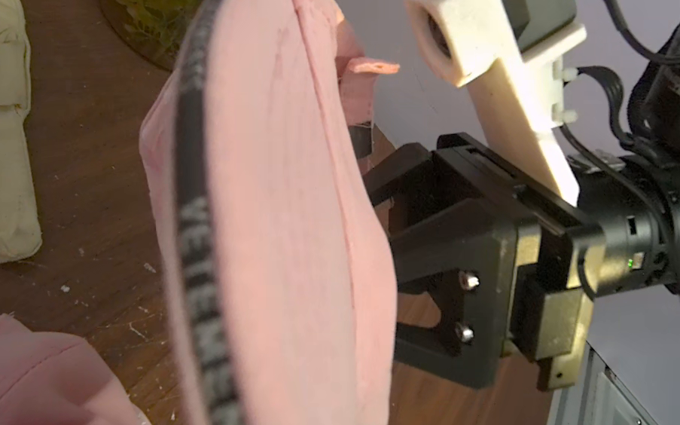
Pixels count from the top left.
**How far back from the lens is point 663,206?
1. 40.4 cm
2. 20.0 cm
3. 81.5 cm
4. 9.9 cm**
2. 20.0 cm

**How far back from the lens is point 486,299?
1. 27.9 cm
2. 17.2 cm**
2. 17.2 cm

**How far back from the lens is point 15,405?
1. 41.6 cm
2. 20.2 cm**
2. 20.2 cm

